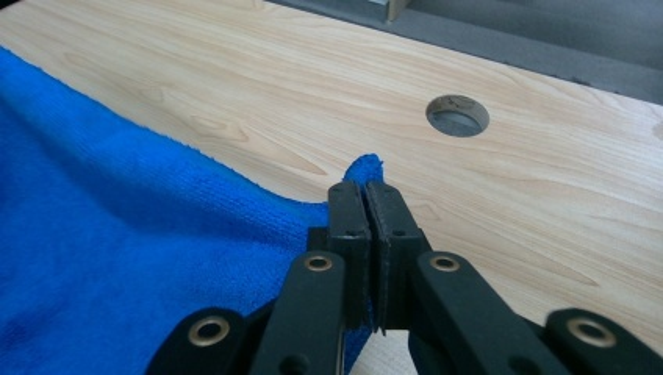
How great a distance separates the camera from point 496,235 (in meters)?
0.21

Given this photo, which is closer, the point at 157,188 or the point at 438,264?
the point at 438,264

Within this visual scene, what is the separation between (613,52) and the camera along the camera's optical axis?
124.5 cm

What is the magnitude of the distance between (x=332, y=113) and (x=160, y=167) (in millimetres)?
164

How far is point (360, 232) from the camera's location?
0.08 meters

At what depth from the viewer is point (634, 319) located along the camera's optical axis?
0.18m

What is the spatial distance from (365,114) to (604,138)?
0.18 metres

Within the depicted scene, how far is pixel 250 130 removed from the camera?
0.28m

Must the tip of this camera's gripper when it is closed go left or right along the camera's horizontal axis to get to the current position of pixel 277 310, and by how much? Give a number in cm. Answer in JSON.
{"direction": "left", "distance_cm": 1.8}

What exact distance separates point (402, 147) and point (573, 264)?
131 millimetres

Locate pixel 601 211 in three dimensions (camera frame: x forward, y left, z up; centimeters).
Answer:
(21.9, -17.6, -1.6)

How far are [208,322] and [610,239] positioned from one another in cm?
24.5

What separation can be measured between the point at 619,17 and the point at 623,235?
1676mm

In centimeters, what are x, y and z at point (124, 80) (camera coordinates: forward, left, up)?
(32.5, 19.9, 10.3)

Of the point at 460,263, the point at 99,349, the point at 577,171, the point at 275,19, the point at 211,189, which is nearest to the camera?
the point at 460,263

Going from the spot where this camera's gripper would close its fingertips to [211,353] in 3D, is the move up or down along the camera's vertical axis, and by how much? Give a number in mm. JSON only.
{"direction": "down", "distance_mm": 19}

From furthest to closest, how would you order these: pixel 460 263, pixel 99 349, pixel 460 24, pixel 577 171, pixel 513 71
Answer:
pixel 460 24 > pixel 513 71 > pixel 577 171 > pixel 99 349 > pixel 460 263

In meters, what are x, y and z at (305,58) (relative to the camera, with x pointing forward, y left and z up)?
(0.331, 0.024, 0.125)

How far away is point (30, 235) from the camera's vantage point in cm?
20.8

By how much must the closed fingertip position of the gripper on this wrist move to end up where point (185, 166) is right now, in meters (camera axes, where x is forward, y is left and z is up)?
(0.035, 0.072, 0.016)

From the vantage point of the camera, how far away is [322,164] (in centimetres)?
25.2

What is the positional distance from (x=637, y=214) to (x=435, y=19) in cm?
144.3

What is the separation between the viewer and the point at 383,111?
0.925ft

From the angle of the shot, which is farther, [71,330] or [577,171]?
[577,171]

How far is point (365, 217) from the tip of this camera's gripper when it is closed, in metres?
0.03

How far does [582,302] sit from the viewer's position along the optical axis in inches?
7.36

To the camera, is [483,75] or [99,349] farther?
[483,75]
